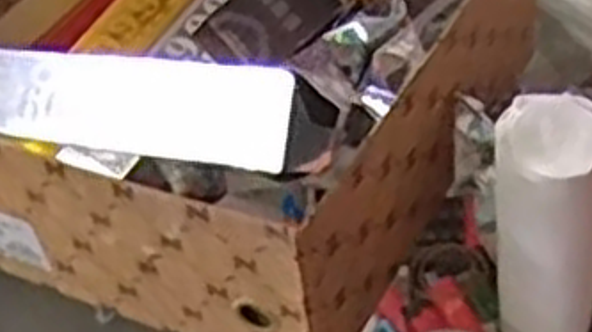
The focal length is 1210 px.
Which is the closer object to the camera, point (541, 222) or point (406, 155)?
point (541, 222)

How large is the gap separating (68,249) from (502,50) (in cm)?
26.3

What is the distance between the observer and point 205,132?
0.52 meters

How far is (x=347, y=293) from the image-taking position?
574 millimetres

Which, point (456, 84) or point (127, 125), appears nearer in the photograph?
point (127, 125)

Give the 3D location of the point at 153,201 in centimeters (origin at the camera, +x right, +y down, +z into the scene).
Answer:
(-6.2, 1.5, 54.2)

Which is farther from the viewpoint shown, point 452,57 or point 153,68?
point 452,57

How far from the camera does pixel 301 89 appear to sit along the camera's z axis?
19.14 inches

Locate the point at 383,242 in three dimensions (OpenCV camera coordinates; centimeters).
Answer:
(4.3, 3.7, 59.1)

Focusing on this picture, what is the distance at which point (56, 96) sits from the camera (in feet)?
1.83

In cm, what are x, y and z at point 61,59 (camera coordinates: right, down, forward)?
(-10.6, -4.8, 55.4)

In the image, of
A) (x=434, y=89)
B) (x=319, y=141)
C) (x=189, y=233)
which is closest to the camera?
(x=319, y=141)

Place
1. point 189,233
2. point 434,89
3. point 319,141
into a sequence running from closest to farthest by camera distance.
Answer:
point 319,141
point 189,233
point 434,89

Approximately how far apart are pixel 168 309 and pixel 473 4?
0.22m

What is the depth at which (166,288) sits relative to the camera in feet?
1.94

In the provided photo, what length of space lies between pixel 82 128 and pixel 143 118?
1.36 inches

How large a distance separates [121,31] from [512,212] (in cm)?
24.9

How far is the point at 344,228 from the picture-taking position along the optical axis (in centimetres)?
55.3

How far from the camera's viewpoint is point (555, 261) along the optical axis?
0.55 metres

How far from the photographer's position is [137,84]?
532 mm

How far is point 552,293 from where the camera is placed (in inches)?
22.18

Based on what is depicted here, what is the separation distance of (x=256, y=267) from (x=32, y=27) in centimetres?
21.3

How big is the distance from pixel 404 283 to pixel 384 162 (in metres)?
0.34
